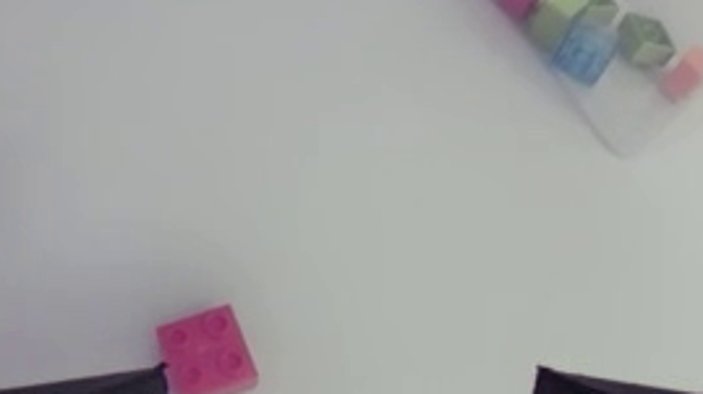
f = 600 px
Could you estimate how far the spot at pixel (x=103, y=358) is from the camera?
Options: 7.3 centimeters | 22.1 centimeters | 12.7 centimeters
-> 22.1 centimeters
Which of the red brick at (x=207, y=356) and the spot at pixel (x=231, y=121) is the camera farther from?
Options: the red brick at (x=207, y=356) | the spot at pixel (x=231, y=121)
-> the spot at pixel (x=231, y=121)
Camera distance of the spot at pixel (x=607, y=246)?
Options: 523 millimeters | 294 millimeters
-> 294 millimeters
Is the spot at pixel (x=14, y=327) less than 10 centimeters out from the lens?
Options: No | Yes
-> No
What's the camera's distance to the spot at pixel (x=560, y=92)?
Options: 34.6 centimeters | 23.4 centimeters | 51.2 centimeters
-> 34.6 centimeters
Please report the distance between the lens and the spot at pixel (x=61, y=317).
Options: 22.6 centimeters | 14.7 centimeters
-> 22.6 centimeters
